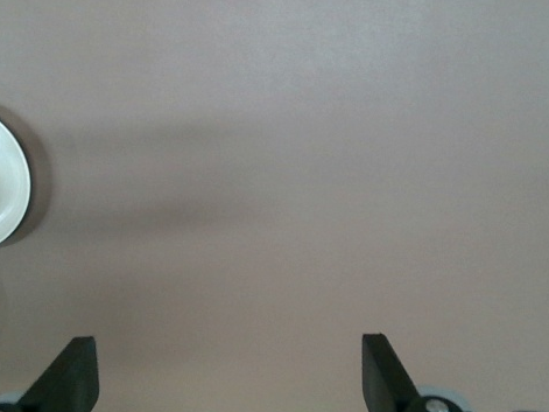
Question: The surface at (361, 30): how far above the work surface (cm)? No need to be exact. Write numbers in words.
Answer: zero centimetres

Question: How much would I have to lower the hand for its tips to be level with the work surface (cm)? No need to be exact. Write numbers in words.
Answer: forty-two centimetres

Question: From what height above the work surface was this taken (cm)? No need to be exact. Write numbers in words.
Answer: fifty-seven centimetres

